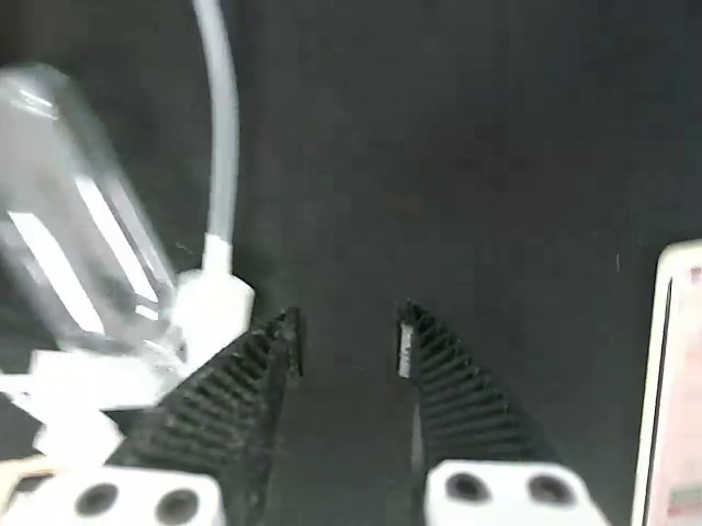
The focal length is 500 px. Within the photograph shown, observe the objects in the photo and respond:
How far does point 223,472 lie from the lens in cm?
8.1

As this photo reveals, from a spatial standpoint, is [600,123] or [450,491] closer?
[450,491]

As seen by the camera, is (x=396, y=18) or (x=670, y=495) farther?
(x=670, y=495)

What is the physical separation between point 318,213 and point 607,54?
13.0cm

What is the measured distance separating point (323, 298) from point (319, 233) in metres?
0.028

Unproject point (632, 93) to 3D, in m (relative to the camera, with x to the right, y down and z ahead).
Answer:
(0.116, -0.066, 0.202)

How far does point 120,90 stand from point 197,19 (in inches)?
1.51

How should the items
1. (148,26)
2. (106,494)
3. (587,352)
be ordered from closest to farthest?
(106,494)
(148,26)
(587,352)

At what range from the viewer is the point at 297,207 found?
0.659ft

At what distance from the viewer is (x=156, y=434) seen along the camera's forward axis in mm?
88

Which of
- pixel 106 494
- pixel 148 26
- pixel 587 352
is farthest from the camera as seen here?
pixel 587 352

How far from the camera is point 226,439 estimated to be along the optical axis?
88mm

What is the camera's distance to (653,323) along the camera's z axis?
23.0 centimetres

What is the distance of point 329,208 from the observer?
0.202 metres

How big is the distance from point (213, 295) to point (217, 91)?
0.262 feet

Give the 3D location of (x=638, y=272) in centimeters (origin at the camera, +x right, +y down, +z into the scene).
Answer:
(13.1, 0.7, 22.3)

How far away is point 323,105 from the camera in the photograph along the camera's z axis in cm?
19.2

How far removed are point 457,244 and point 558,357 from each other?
7.4 cm

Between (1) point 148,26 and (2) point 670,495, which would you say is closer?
(1) point 148,26

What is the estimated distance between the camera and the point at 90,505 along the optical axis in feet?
0.243

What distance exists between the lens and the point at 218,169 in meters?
0.192

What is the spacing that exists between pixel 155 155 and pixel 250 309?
7.2 cm

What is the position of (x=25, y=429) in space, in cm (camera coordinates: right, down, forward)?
(-13.5, 7.3, 21.1)
